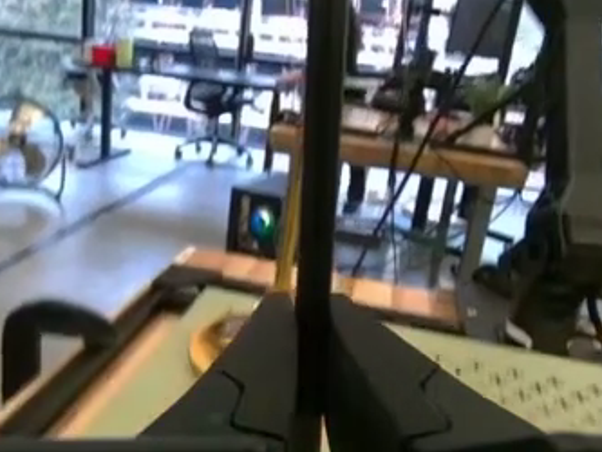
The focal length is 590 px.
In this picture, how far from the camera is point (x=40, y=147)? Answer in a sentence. As far as I can tell, point (x=40, y=147) is 3.70 m from the camera.
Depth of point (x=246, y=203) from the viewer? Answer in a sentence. As far as I can tell, point (x=246, y=203) is 2.52 m from the camera.
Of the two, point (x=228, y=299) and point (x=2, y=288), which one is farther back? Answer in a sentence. Of point (x=228, y=299) and point (x=2, y=288), the more remote from the camera is point (x=2, y=288).
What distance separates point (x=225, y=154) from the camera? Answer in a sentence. Seen from the camera, point (x=225, y=154) lies at a depth of 4.89 m.
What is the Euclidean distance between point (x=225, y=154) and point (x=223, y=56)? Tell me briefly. Straight-line distance, point (x=225, y=154) to point (x=223, y=56): 0.79 m.
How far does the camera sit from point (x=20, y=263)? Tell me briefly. The camera's distance to point (x=20, y=263) comes out to 2.70 m.
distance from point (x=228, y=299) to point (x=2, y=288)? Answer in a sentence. Measured in 3D, the distance from point (x=228, y=299) to point (x=2, y=288) is 2.54 m.
